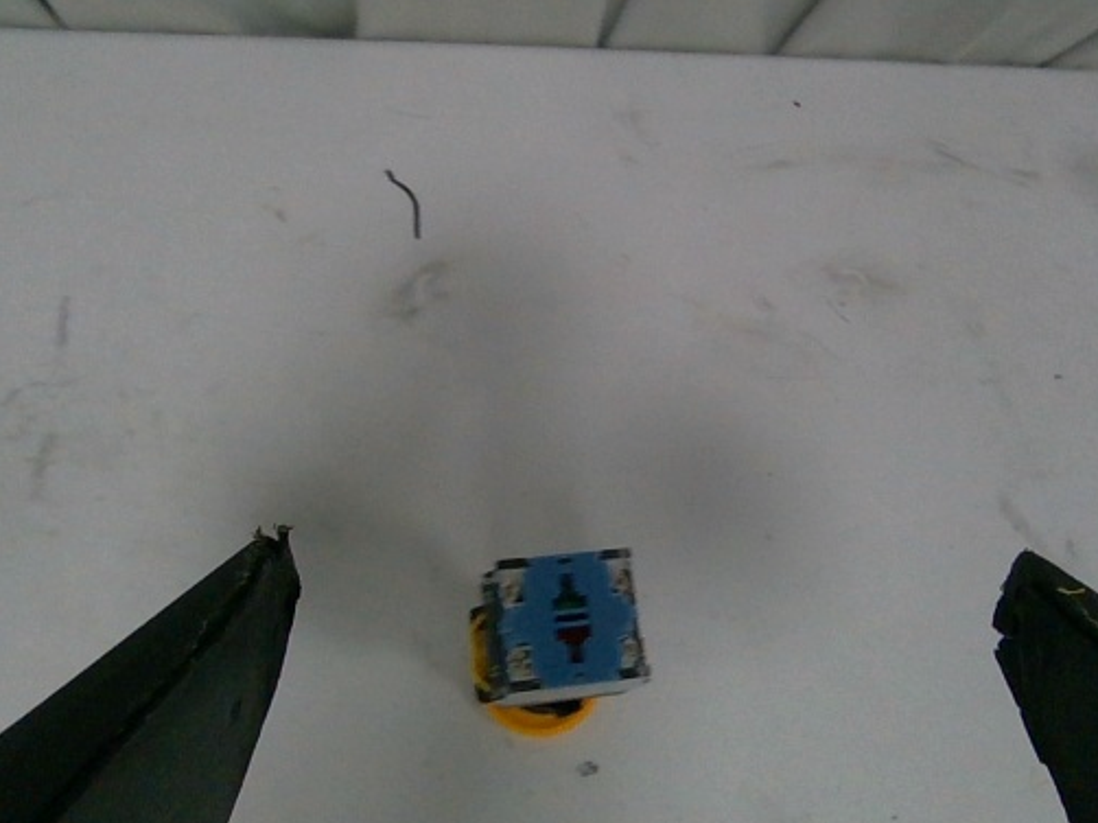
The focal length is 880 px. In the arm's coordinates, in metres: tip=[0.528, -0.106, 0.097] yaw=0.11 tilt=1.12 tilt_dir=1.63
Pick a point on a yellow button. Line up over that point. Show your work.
Yellow button: pixel (565, 631)
Going straight down, the gripper lands at: (502, 777)
Error right in the picture ≈ 0.006 m
Error up in the picture ≈ 0.019 m
Picture right, in the arm's axes = (cos(yaw), sin(yaw)) = (cos(0.11), sin(0.11)) = (0.994, 0.110)
Picture up, in the arm's axes = (-sin(yaw), cos(yaw)) = (-0.110, 0.994)
Move = error right × picture right + error up × picture up = 0.006 × (0.994, 0.110) + 0.019 × (-0.110, 0.994) = (0.004, 0.020) m
Goal = tip + move = (0.528, -0.106) + (0.004, 0.020) = (0.532, -0.086) m
Distance to move = √(0.004² + 0.020²) = 0.02040 m
Lined up before the move (within 0.02 m)? 0.02040 ≥ 0.02, so no
